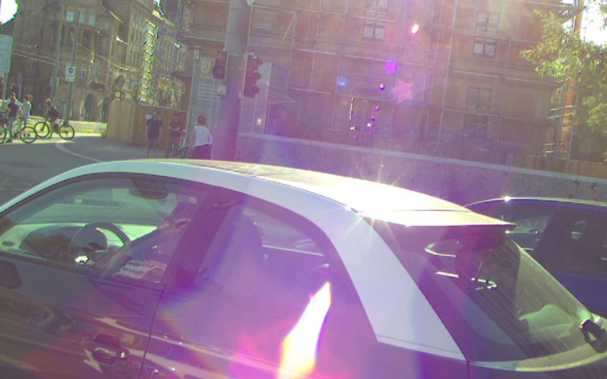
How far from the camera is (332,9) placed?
121ft

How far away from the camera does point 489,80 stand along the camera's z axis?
122 ft

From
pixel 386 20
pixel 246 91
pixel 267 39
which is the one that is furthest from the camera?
pixel 267 39

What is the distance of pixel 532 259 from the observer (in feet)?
8.62

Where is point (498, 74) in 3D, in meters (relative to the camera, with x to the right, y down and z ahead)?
(10.72, -6.04, 37.08)

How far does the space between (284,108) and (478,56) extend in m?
12.5

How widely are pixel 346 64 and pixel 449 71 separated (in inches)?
217

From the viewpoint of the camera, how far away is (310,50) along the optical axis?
36.2 meters

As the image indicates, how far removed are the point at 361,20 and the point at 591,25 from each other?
27.3 metres

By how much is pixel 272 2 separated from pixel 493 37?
479 inches

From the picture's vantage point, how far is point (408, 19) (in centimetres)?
3673

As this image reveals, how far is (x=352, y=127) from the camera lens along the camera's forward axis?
37.5 metres

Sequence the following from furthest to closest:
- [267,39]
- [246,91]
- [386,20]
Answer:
[267,39], [386,20], [246,91]

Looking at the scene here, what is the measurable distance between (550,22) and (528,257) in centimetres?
802

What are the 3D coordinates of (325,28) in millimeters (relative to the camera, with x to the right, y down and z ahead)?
(1295, -8342, 37089)

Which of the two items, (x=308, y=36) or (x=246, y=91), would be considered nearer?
(x=246, y=91)

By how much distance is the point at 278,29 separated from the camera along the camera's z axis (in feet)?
125

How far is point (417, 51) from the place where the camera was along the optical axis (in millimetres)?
36575

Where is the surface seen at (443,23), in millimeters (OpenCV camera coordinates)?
(7731, -8728, 37294)

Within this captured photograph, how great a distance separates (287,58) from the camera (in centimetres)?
3813

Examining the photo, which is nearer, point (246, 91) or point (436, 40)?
point (246, 91)

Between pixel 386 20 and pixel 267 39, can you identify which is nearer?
pixel 386 20

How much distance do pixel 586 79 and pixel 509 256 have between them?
860cm
